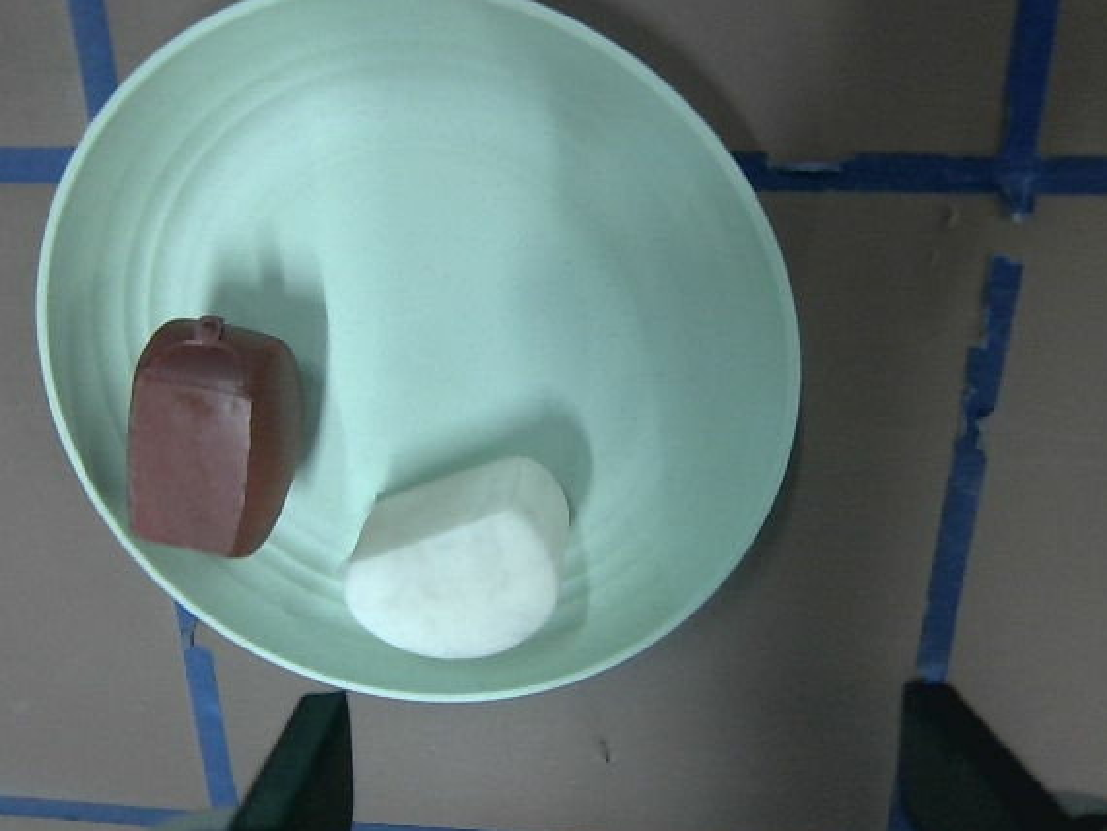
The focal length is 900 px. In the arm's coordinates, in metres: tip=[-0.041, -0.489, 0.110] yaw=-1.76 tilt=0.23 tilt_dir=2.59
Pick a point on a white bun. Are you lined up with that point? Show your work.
White bun: at (457, 556)
Spot straight below the gripper: (623, 469)
Error right in the image ~ -0.042 m
Error up in the image ~ -0.008 m
Image right, in the arm's axes = (cos(yaw), sin(yaw)) = (cos(-1.76), sin(-1.76)) = (-0.188, -0.982)
Image up, in the arm's axes = (-sin(yaw), cos(yaw)) = (0.982, -0.188)
Move = error right * image right + error up * image up = -0.042 * (-0.188, -0.982) + (-0.008) * (0.982, -0.188) = (0.000, 0.043) m
Goal = tip + move = (-0.041, -0.489) + (0.000, 0.043) = (-0.041, -0.446) m
Distance to move = sqrt(0.000**2 + 0.043**2) = 0.043 m
Lined up (within 0.02 m)? 0.043 >= 0.02, so no
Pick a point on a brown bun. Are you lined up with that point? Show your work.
Brown bun: at (214, 435)
Spot straight below the gripper: (623, 469)
Error right in the image ~ -0.101 m
Error up in the image ~ 0.027 m
Image right, in the arm's axes = (cos(yaw), sin(yaw)) = (cos(-1.76), sin(-1.76)) = (-0.188, -0.982)
Image up, in the arm's axes = (-sin(yaw), cos(yaw)) = (0.982, -0.188)
Move = error right * image right + error up * image up = -0.101 * (-0.188, -0.982) + 0.027 * (0.982, -0.188) = (0.046, 0.094) m
Goal = tip + move = (-0.041, -0.489) + (0.046, 0.094) = (0.005, -0.395) m
Distance to move = sqrt(0.046**2 + 0.094**2) = 0.105 m
Lined up (within 0.02 m)? 0.105 >= 0.02, so no
